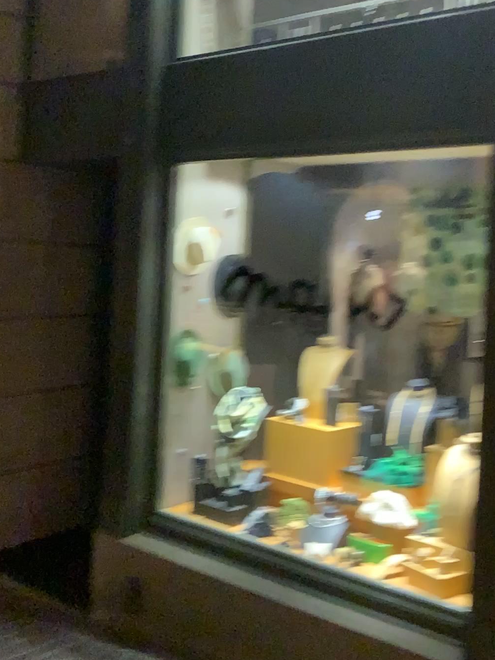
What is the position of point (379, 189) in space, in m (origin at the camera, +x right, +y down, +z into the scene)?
(0.80, -0.85, 4.75)

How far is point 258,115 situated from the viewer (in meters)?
3.59

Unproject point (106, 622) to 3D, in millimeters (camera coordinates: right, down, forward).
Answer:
(-697, 1432, 3983)

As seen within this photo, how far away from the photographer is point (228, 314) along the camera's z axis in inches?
177

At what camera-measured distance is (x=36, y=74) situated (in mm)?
4564

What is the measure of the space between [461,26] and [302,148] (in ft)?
2.81

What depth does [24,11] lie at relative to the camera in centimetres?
455

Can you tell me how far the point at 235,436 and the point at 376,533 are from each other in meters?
0.86

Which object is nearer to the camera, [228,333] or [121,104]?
[121,104]

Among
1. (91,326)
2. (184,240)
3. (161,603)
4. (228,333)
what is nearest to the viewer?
(161,603)

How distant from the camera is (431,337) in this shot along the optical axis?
452 centimetres

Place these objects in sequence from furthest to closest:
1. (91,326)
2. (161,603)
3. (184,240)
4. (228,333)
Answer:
1. (91,326)
2. (228,333)
3. (184,240)
4. (161,603)

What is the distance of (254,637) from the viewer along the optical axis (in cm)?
350

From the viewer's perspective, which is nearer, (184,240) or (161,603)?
(161,603)

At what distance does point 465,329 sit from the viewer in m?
4.41

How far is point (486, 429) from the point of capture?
113 inches

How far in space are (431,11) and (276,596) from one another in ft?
8.18

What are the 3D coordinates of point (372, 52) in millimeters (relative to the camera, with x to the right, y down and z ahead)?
(521, -1153, 3213)

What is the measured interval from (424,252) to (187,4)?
192 cm

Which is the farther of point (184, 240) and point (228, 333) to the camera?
point (228, 333)

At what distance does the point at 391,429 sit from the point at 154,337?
130cm

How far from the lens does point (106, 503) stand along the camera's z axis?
4.15 m

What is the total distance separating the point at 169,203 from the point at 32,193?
115 centimetres
